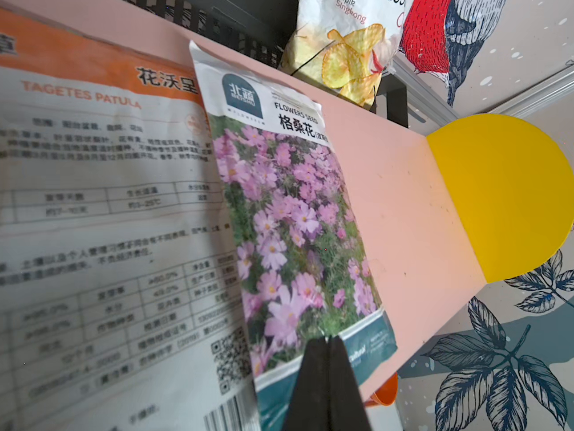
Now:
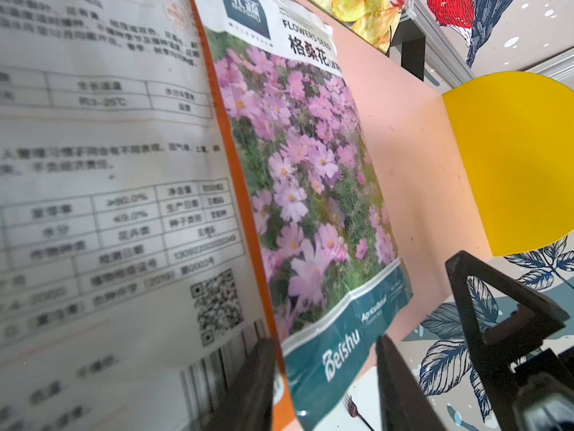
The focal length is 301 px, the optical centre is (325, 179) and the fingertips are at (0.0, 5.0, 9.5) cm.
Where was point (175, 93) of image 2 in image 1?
[195, 187]
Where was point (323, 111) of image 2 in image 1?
[307, 176]
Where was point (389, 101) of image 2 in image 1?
[375, 152]
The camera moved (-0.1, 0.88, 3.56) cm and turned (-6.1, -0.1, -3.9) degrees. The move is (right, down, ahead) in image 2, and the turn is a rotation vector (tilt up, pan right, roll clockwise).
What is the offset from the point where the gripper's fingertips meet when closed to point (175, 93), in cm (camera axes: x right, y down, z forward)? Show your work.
In image 1: (195, 187)
Lens distortion: small, but non-square pixels can throw off triangulation
Estimated depth ≈ 9.3 cm
Right of the camera ≈ -4.7 cm
Down from the camera ≈ -2.5 cm
Offset = (right, down, depth) - fingertips = (-4.7, -2.5, 9.3) - (0.0, 5.0, 9.5) = (-4.7, -7.5, -0.2) cm
Between the fingers? no
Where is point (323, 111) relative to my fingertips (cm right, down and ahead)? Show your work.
In image 1: (307, 176)
Lens distortion: small, but non-square pixels can throw off triangulation
Estimated depth ≈ 15.3 cm
Right of the camera ≈ -0.1 cm
Down from the camera ≈ -3.2 cm
Offset = (right, down, depth) - fingertips = (-0.1, -3.2, 15.3) - (0.0, 5.0, 9.5) = (-0.1, -8.2, 5.8) cm
Between the fingers? no
